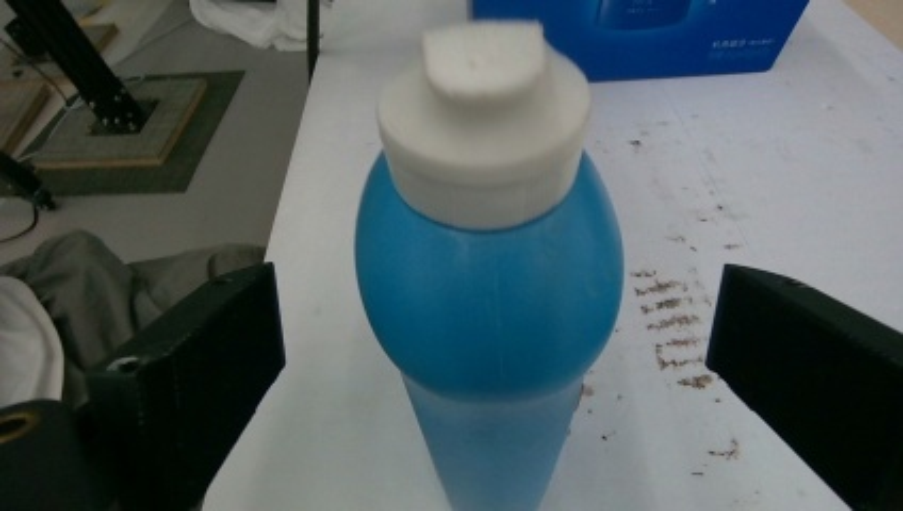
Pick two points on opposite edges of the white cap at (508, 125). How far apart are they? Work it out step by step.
Real size ≈ 2.9 cm
Edges: (378, 125), (586, 125)
Size in pixels = 586 - 378 = 208 px
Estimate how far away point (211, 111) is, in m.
1.520
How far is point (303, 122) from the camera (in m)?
0.379
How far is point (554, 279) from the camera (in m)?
0.073
